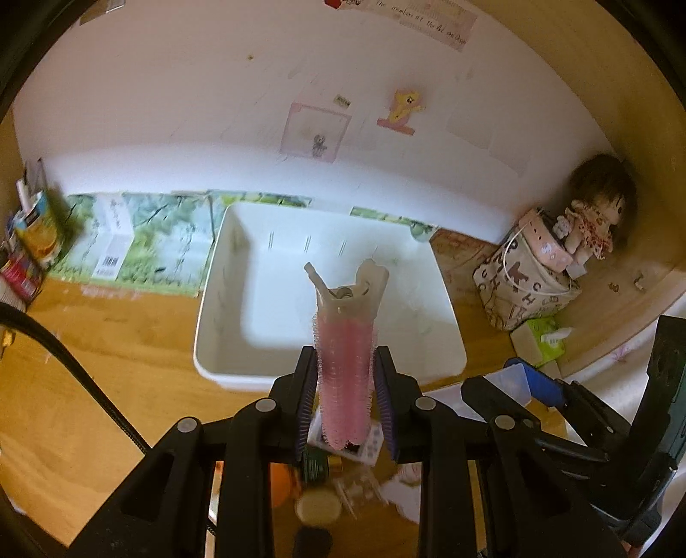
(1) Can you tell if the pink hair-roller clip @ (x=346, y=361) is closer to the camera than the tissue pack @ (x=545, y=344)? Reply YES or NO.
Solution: YES
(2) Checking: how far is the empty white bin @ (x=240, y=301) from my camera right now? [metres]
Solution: 0.35 m
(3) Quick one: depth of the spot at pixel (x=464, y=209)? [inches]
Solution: 15 in
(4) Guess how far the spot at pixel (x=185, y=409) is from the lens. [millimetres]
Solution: 246 mm
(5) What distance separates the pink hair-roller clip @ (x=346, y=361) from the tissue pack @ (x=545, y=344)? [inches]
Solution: 20 in
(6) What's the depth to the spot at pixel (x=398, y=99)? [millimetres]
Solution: 235 mm
